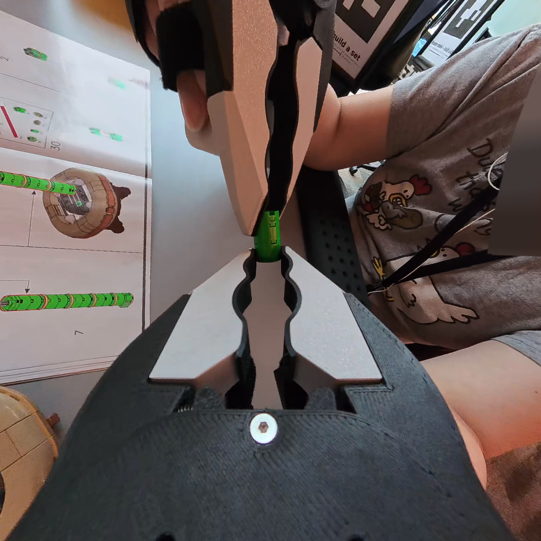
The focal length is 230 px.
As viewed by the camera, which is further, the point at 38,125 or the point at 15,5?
the point at 15,5

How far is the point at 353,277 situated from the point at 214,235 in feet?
0.699

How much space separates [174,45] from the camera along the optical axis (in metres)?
0.099

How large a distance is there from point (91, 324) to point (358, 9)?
79.0 cm

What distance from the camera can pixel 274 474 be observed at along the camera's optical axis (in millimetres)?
44

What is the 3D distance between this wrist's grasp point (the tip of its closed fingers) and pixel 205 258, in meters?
0.130

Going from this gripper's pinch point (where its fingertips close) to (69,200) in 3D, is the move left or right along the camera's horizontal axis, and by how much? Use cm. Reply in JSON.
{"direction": "left", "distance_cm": 18.2}

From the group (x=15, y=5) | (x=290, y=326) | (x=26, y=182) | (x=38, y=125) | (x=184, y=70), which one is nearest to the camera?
(x=290, y=326)

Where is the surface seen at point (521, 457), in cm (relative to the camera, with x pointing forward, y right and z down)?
(158.9, 175.6, 130.7)

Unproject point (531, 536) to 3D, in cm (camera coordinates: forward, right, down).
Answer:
(136.7, 157.5, 160.3)

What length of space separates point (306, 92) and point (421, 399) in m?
0.147

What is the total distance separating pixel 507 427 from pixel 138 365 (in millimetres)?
320

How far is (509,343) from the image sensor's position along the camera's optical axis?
250mm

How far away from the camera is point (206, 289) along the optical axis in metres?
0.098

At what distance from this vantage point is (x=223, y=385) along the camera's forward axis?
7.2 cm

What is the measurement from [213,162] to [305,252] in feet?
0.609

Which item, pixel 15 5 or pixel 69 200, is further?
pixel 15 5

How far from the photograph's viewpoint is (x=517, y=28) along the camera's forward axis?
86.33 inches

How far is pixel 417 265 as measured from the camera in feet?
1.069

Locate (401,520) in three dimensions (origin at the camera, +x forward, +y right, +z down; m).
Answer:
(0.038, 0.022, 0.042)

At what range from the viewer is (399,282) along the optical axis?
13.89 inches

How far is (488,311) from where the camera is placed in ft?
0.924

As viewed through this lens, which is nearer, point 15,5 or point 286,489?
point 286,489

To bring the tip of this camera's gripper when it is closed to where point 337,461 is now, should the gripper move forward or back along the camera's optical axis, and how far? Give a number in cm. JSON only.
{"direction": "back", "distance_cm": 10.8}

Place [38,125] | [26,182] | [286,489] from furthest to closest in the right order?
[38,125], [26,182], [286,489]

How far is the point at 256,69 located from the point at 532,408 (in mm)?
344

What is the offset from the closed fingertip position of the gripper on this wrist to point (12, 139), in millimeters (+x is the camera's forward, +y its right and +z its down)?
(52, -233, -104)
